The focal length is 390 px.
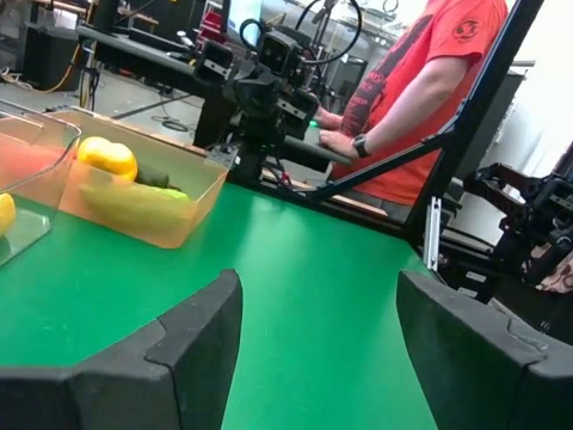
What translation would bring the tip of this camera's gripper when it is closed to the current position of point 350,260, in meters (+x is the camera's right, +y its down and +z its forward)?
(0.091, 0.053, 0.507)

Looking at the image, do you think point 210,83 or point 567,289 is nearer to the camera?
point 210,83

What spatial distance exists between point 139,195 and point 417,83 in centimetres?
78.2

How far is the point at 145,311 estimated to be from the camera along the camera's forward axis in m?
0.347

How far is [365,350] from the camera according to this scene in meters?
0.410

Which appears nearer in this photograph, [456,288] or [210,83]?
[210,83]

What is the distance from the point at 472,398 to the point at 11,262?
392mm

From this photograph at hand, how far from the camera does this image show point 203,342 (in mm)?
72

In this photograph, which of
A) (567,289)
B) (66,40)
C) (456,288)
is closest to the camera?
(456,288)

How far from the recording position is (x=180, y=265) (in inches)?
17.15

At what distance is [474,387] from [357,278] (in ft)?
1.651

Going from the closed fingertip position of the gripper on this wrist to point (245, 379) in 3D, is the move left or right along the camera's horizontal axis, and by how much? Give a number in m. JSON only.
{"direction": "left", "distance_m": 0.044}

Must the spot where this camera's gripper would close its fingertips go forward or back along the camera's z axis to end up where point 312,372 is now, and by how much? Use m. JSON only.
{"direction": "forward", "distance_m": 0.243}

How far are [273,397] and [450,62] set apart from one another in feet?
2.905

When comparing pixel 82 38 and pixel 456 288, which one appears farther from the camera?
pixel 82 38

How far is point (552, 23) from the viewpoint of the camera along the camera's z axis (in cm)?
357.0

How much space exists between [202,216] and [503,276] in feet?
2.293

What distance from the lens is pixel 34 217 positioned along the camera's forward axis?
41.3cm

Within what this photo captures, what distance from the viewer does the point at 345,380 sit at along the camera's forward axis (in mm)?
358

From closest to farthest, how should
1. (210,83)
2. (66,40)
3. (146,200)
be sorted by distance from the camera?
1. (146,200)
2. (210,83)
3. (66,40)

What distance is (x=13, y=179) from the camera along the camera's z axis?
426mm

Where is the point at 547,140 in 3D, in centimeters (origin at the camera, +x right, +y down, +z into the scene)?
(240.9, -68.9, 354.8)

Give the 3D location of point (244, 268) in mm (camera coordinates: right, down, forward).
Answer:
(-53, 66, 480)

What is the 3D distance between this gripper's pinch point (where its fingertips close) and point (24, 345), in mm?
265

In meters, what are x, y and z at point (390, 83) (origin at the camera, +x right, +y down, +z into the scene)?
(0.297, -0.375, 1.102)

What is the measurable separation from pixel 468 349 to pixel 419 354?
0.86 inches

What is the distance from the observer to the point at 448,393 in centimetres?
7.9
